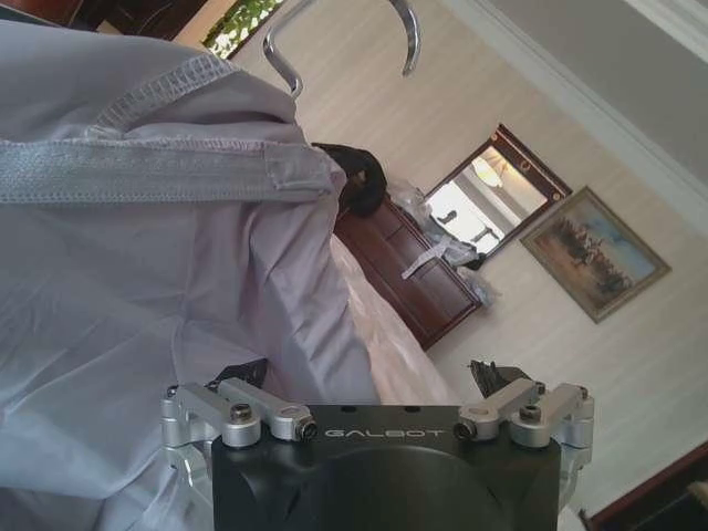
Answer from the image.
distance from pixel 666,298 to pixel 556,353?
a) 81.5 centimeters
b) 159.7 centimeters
a
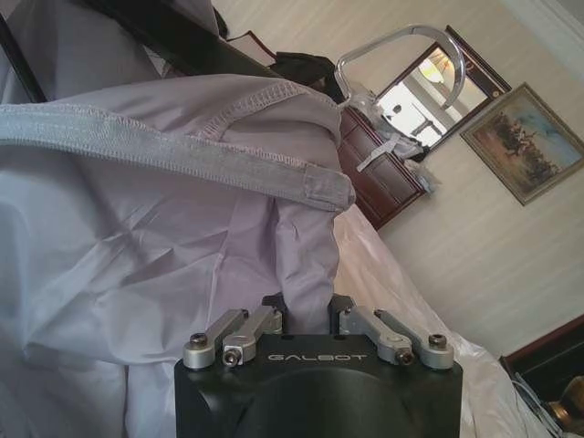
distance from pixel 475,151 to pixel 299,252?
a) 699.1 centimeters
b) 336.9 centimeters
b
